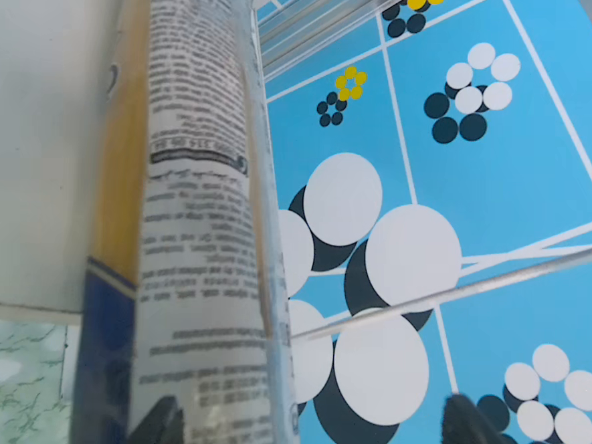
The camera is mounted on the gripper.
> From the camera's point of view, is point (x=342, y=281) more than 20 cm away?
yes
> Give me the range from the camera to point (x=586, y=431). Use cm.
28.2 cm
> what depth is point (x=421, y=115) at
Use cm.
36.2 cm
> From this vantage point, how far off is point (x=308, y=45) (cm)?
41.8 cm
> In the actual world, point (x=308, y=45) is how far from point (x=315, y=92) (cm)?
4.4 cm
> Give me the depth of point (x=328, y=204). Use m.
0.400 m
